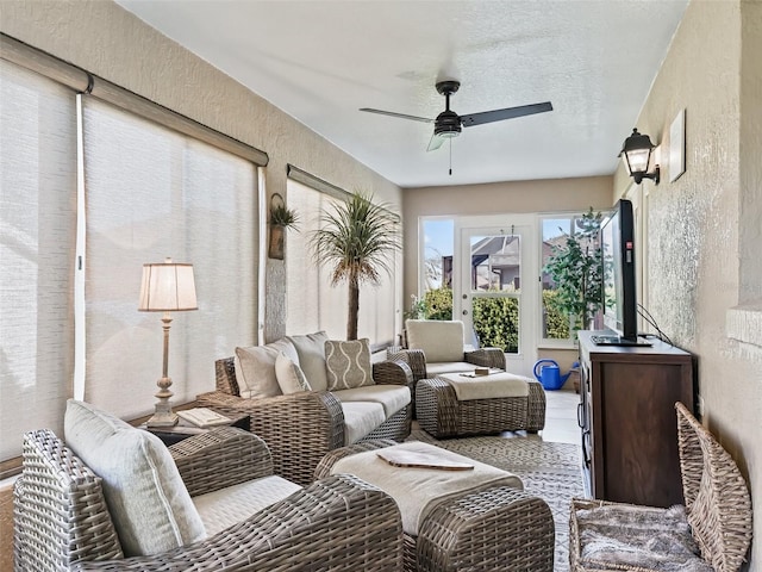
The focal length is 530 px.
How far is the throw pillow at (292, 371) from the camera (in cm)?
307.4
